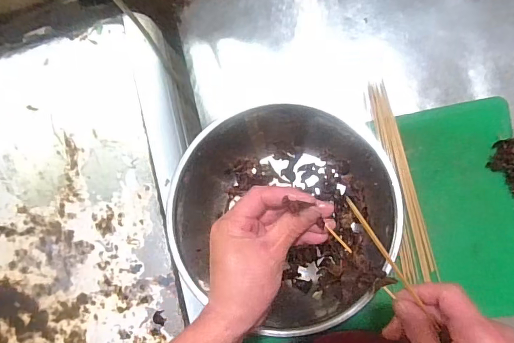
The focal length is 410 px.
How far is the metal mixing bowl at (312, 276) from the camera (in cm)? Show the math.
Endpoints: (165, 217), (404, 217)
Physical span ≈ 35.1 cm
Span in the image = 404 − 165 = 239 px
Depth = focal length × physical span ÷ span in the image = 410 × 35.1 ÷ 239 = 60.2 cm
